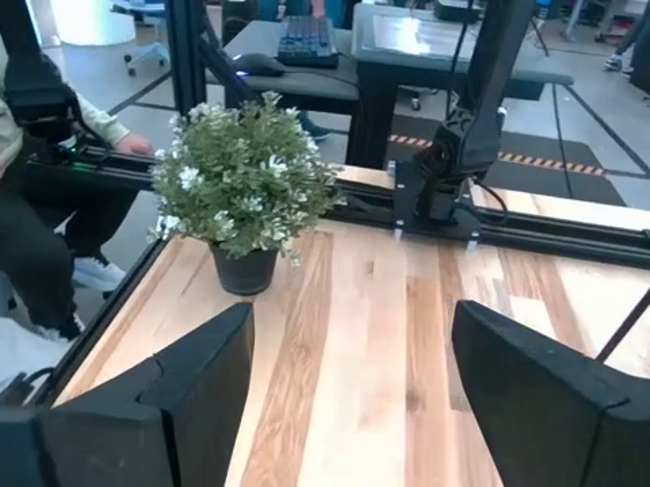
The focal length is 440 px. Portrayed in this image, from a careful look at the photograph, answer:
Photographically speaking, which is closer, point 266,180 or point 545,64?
point 266,180

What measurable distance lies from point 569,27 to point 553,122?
3239 millimetres

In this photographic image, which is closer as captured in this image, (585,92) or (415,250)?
(415,250)

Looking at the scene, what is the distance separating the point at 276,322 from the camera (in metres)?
0.493

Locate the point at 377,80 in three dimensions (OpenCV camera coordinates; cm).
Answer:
(11.0, -34.4, 92.7)

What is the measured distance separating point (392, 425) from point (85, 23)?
4261 mm

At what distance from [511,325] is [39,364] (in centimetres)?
51.2

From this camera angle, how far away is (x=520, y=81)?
91.8 centimetres

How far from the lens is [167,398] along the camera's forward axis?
6.1 cm

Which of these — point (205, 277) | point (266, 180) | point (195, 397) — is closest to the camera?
point (195, 397)

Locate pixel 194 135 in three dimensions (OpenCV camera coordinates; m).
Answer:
(-0.123, -0.101, 0.410)

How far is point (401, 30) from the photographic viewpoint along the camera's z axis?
3.468ft

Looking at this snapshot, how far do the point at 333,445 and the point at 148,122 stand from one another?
9.264 feet

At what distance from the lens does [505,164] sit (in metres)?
2.805

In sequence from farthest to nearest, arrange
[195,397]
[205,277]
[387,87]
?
[387,87] → [205,277] → [195,397]

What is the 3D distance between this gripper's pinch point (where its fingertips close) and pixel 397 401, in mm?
351

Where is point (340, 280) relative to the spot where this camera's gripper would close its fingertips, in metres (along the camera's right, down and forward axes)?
(0.012, 0.028, 0.450)

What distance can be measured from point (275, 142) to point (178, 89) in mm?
239

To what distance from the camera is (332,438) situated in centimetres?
39.0

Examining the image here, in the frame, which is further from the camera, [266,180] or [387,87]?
[387,87]

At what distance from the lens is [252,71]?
0.957 metres

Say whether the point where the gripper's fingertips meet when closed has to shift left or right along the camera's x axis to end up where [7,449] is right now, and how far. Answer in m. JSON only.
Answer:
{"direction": "left", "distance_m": 0.034}

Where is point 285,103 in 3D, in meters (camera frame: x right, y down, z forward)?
(-0.088, -0.307, 0.958)

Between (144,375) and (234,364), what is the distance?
25mm

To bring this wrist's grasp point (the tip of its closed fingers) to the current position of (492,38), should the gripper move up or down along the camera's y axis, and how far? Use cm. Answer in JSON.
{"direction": "up", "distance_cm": 25.1}

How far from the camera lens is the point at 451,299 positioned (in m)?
0.551

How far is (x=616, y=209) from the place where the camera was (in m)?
0.761
